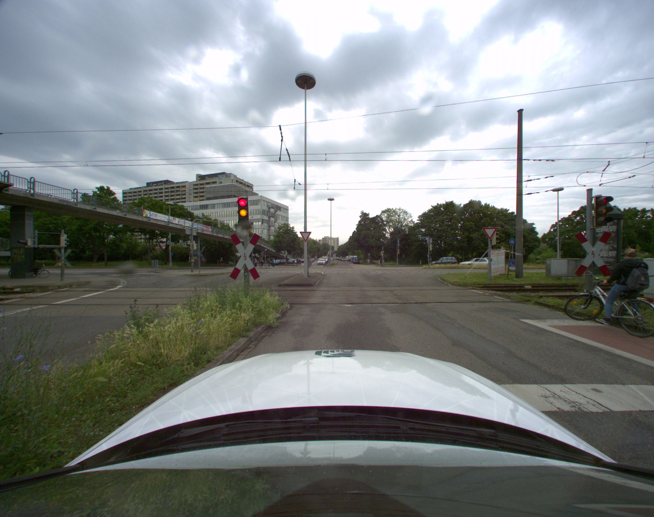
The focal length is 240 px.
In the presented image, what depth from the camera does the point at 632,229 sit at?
165 ft

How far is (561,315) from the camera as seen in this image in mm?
6329

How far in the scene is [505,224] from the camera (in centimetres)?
5793

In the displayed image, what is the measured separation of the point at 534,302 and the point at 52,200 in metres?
29.5

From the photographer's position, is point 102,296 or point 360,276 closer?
point 102,296

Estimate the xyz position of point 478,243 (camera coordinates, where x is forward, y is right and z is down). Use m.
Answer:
(50.43, 30.21, -2.69)

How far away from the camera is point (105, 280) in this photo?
17168mm

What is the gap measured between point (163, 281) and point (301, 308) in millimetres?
13291

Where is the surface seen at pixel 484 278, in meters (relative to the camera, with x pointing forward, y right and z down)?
(15.72, 9.84, 1.32)

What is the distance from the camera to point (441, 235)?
50.8m

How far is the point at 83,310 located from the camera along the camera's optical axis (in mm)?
7448

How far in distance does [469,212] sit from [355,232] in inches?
1134

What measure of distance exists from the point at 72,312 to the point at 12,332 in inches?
274

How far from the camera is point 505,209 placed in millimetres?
52491

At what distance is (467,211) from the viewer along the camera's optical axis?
52.4 meters

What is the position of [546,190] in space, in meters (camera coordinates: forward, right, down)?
(14.71, 12.95, -3.92)

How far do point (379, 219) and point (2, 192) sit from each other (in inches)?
2476

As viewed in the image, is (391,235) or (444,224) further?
(391,235)

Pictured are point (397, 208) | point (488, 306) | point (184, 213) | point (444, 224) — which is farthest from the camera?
point (397, 208)

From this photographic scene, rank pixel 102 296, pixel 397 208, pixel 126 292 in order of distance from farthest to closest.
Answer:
pixel 397 208, pixel 126 292, pixel 102 296

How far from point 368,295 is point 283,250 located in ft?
144

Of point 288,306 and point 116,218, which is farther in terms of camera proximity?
point 116,218

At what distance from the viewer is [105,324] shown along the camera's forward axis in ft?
18.7
